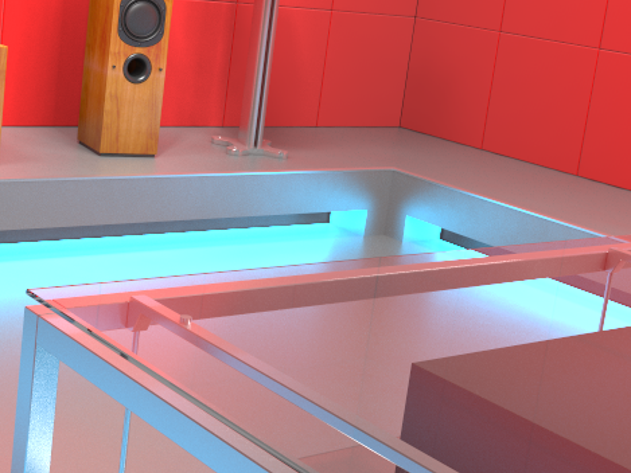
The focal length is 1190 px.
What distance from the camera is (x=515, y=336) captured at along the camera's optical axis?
104cm

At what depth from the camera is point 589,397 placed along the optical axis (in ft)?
3.02

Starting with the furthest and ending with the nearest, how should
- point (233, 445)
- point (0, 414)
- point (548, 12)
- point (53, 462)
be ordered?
1. point (548, 12)
2. point (0, 414)
3. point (53, 462)
4. point (233, 445)

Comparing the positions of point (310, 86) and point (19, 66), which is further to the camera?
point (310, 86)

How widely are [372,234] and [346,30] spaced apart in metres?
1.13

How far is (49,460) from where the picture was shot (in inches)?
40.1

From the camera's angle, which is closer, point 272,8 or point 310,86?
point 272,8

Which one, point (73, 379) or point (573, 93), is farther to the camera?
point (573, 93)

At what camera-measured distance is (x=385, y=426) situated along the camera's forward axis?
0.81 meters

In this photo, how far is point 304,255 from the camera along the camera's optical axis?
3966 mm

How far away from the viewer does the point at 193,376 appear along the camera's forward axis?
845mm

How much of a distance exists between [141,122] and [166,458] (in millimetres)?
1807

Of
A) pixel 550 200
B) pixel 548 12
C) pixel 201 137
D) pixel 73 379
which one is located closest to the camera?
pixel 73 379

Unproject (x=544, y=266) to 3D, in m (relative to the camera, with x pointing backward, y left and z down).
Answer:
(-1.31, -0.25, 0.03)

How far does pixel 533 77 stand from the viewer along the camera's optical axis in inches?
191

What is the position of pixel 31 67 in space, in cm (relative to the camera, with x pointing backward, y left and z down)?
(-418, 101, -60)

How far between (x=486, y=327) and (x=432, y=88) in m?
4.30

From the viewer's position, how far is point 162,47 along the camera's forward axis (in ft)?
12.7

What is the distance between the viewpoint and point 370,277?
1169mm

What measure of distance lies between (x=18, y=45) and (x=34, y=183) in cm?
90

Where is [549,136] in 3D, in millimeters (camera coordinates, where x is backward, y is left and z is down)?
(-4812, -933, -402)

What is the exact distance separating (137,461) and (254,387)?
4.96ft

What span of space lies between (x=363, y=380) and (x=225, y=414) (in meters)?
0.14
